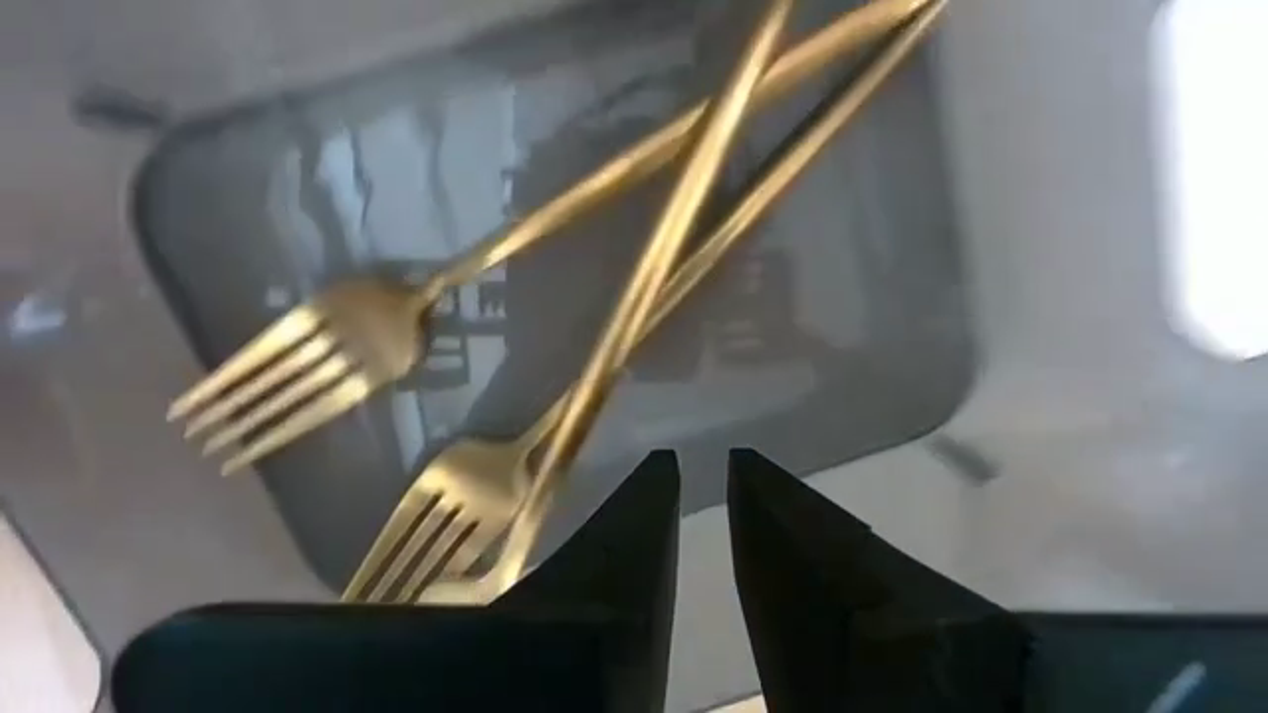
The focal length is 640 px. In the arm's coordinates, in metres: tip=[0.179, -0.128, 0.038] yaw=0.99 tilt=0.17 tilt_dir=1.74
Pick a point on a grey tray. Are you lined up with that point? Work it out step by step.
Grey tray: pixel (345, 179)
Going straight down, the gripper lands at: (653, 390)
Offset right in the picture ≈ -0.070 m
Offset up in the picture ≈ 0.051 m
Picture right, in the arm's axes = (cos(yaw), sin(yaw)) = (cos(0.99), sin(0.99)) = (0.549, 0.836)
Picture up, in the arm's axes = (-sin(yaw), cos(yaw)) = (-0.836, 0.549)
Move = offset right * picture right + offset up * picture up = -0.070 * (0.549, 0.836) + 0.051 * (-0.836, 0.549) = (-0.081, -0.031) m
Target = tip + move = (0.179, -0.128) + (-0.081, -0.031) = (0.098, -0.159) m
Length of the move = sqrt((-0.081)^2 + (-0.031)^2) = 0.087 m
Lined up (within 0.02 m)? 0.087 >= 0.02, so no
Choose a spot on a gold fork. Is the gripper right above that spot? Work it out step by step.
Gold fork: pixel (345, 343)
Going straight down, the gripper lands at: (653, 390)
Offset right in the picture ≈ -0.071 m
Offset up in the picture ≈ 0.015 m
Picture right, in the arm's axes = (cos(yaw), sin(yaw)) = (cos(0.99), sin(0.99)) = (0.549, 0.836)
Picture up, in the arm's axes = (-sin(yaw), cos(yaw)) = (-0.836, 0.549)
Move = offset right * picture right + offset up * picture up = -0.071 * (0.549, 0.836) + 0.015 * (-0.836, 0.549) = (-0.052, -0.051) m
Target = tip + move = (0.179, -0.128) + (-0.052, -0.051) = (0.127, -0.179) m
Length of the move = sqrt((-0.052)^2 + (-0.051)^2) = 0.073 m
Lined up (within 0.02 m)? 0.073 >= 0.02, so no
